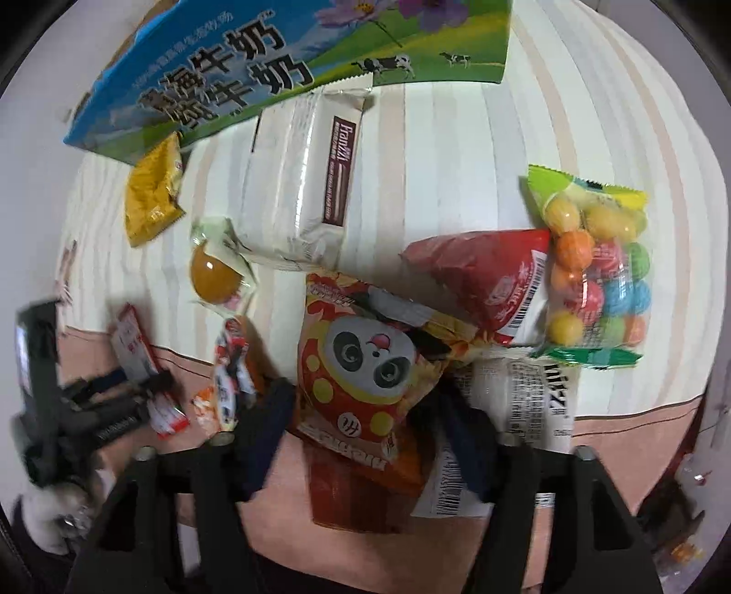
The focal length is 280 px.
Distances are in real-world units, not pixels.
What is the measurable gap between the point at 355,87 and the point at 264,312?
0.483 ft

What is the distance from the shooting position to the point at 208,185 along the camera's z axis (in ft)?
0.542

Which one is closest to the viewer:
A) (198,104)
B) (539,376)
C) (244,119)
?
(539,376)

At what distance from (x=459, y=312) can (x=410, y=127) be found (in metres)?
0.098

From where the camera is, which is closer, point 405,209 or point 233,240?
point 405,209

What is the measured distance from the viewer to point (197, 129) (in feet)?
0.517

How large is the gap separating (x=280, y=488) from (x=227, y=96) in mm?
265

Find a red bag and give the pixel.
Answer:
[489,279]

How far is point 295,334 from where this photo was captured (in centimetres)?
14.8

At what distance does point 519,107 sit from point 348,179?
0.105 m

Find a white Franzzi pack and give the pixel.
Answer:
[306, 183]

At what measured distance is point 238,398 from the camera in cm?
13.7

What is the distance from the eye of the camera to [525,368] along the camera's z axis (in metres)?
0.109

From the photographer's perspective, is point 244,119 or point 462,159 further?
point 244,119

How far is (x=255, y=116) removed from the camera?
0.507ft

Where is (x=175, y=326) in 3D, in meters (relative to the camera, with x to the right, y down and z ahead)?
(-0.144, 0.013, 0.181)

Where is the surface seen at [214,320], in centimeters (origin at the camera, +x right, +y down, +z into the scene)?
(-9.9, 0.8, 16.8)

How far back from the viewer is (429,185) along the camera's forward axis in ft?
0.403

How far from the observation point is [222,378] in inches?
5.61
